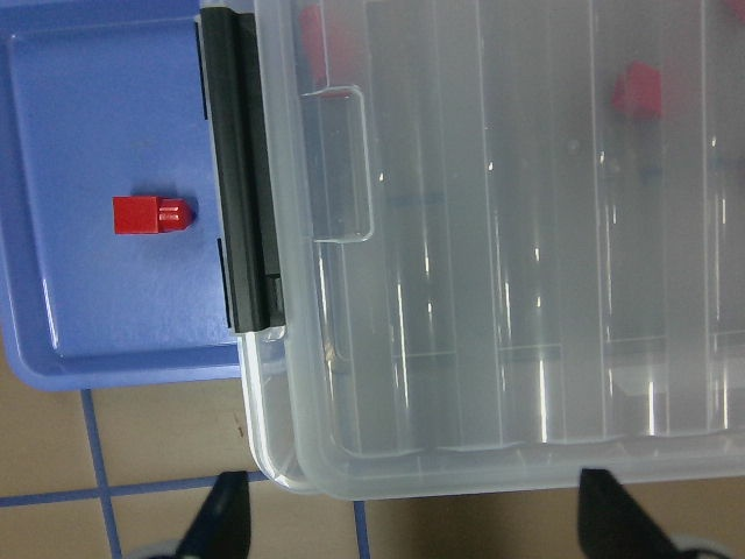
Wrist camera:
Prompt: Could the gripper sweep through the whole left half of the photo and hit the black latch?
Response: Yes

Prompt: Holding the gripper still, which way must the red block at (137, 214) be shifted, left or right as the camera sees it, to end up at the gripper?
Response: Right

Prompt: If a portrait-mode effect kept the foreground crisp and blurred the background, which of the red block at (137, 214) or the black latch would end up blurrier?
Response: The red block

Prompt: If the image is revealed gradually from the bottom up, which of the red block at (137, 214) or the black latch appears last?
Response: The black latch

Prompt: If you rotated this photo by 180 degrees, would the red block at (137, 214) be the higher of the two, compared with the black latch?
Response: Yes

Prompt: Rebuilding this photo as paper cutout layers, should the black latch be placed in front of the red block at (137, 214)?
Response: Yes

